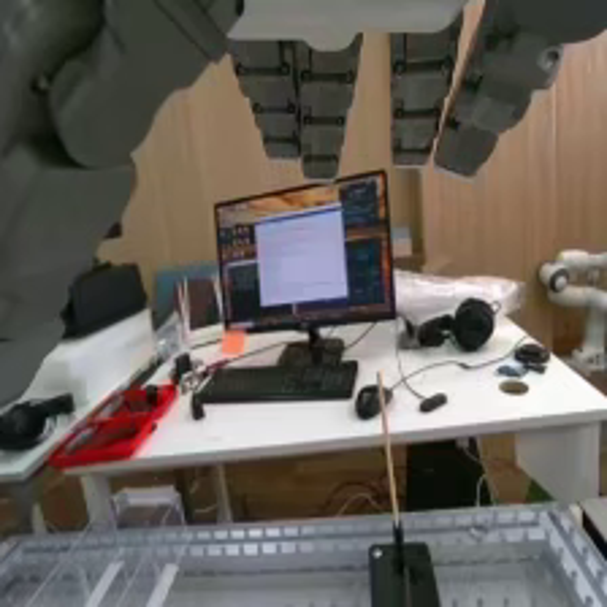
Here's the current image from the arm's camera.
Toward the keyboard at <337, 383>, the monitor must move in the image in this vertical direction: down.
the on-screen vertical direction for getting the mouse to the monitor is up
